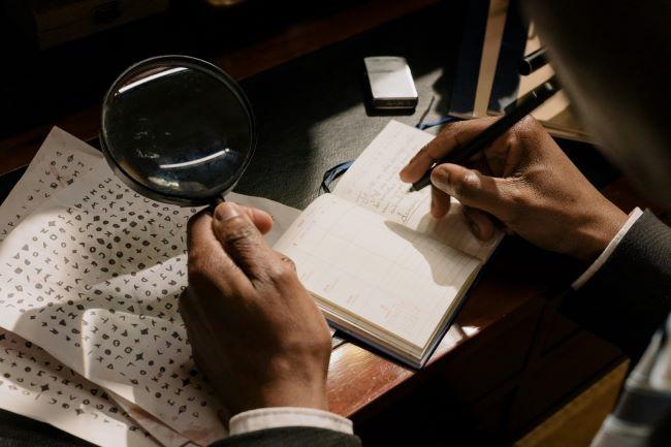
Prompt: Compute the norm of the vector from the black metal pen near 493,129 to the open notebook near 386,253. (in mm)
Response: Roughly 118 millimeters.

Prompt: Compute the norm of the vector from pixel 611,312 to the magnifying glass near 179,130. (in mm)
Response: Roughly 337 millimeters.

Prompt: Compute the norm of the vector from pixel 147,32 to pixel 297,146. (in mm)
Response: Roughly 180 millimeters.

